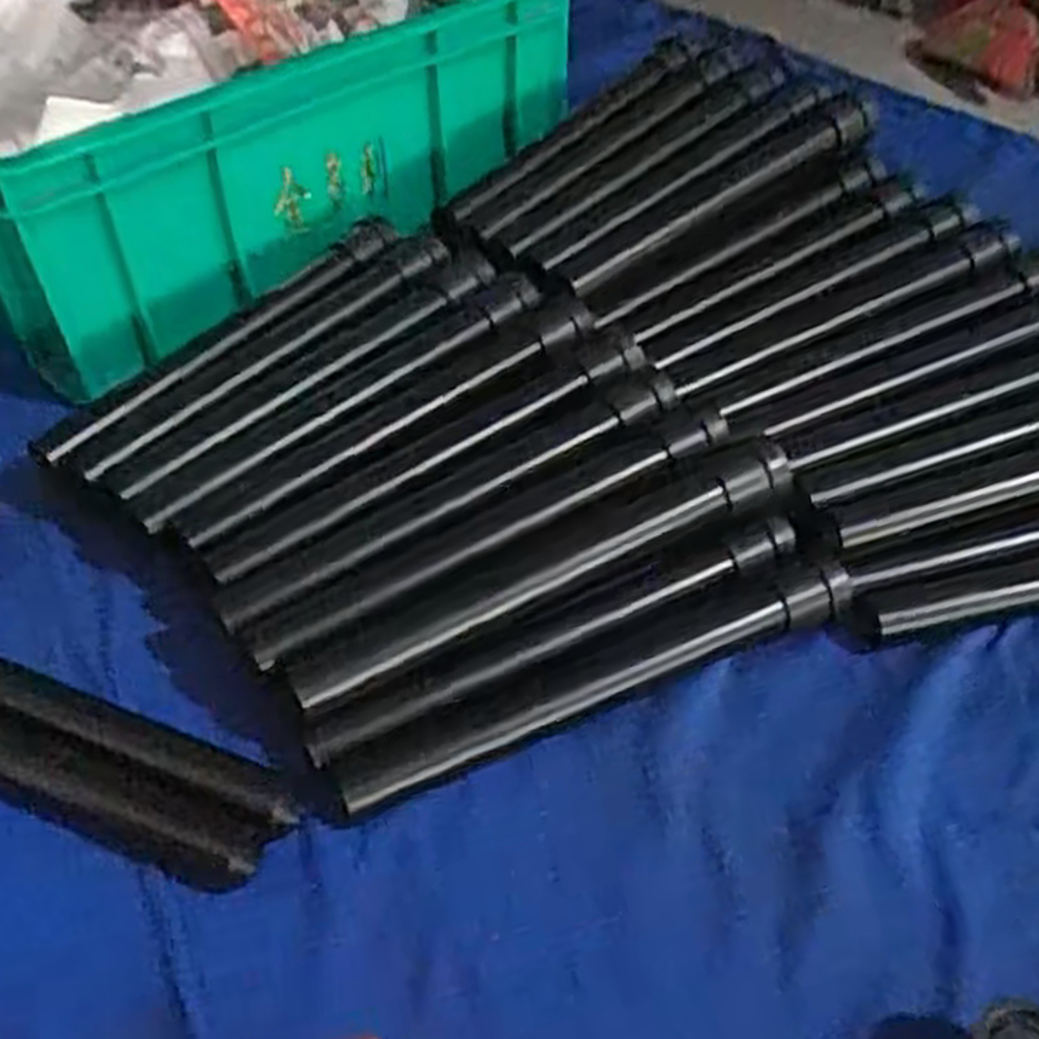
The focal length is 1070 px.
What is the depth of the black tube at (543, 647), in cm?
47.8
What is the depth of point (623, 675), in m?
0.459
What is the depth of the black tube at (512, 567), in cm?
47.7
